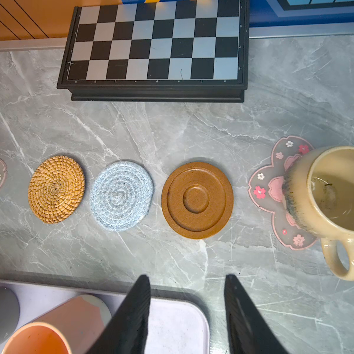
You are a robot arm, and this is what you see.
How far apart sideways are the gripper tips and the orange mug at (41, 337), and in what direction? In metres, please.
Left by 0.182m.
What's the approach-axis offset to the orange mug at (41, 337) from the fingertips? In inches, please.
3.0in.
